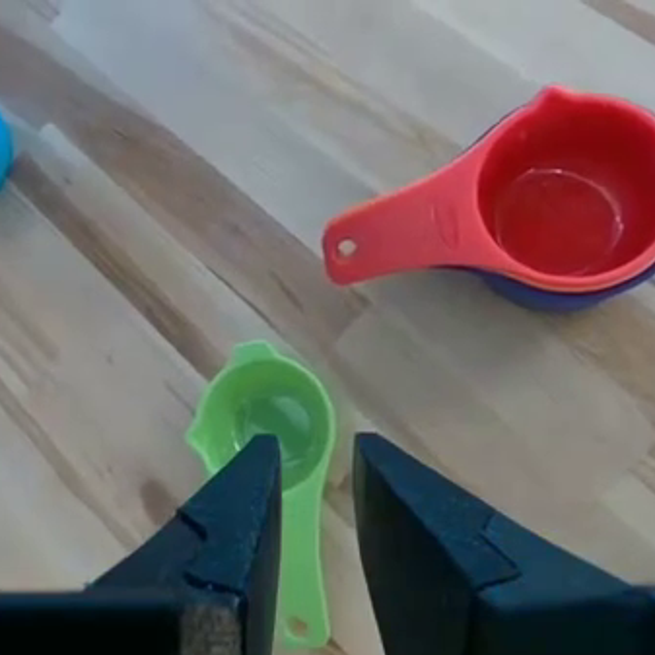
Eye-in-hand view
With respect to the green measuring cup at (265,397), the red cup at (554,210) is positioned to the right in the frame.
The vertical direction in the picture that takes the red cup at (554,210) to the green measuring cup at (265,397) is down.
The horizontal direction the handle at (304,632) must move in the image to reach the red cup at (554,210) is right.
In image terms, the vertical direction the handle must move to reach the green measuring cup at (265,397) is up.
